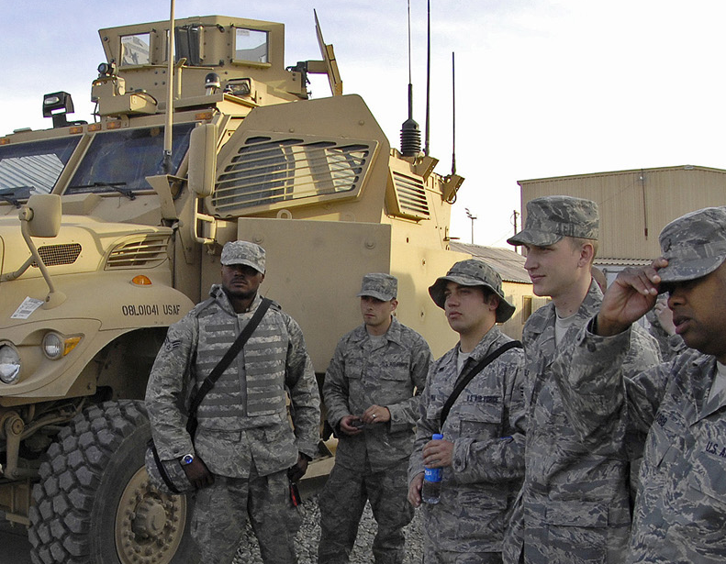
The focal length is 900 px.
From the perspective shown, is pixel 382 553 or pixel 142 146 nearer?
pixel 382 553

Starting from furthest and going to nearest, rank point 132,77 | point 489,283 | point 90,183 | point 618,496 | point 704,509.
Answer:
point 132,77, point 90,183, point 489,283, point 618,496, point 704,509

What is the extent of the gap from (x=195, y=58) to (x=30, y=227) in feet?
10.8

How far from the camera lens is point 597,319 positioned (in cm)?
207

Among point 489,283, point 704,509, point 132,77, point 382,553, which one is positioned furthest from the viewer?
point 132,77

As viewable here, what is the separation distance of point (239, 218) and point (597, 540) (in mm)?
3454

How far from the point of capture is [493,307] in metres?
3.35

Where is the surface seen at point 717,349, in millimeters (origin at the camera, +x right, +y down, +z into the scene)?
(724, 143, 1922)

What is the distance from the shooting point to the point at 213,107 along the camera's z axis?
5920 mm

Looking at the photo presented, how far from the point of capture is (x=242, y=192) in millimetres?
5516

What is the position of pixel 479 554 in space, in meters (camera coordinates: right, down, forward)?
(0.38, 0.89, 2.91)

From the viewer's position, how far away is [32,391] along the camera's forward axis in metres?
4.01

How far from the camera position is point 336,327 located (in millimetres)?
5129

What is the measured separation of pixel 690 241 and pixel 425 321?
3.66 m

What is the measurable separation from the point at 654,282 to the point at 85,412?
10.2ft

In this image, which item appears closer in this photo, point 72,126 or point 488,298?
point 488,298

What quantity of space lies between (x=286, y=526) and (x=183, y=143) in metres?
2.76

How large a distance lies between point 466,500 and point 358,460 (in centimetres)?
149

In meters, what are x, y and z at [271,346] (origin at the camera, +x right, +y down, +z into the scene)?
(-0.40, 0.28, 3.88)

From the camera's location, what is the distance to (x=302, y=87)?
732 cm

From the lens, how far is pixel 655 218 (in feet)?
26.6

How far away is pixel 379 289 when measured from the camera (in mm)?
4468

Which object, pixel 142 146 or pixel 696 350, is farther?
pixel 142 146
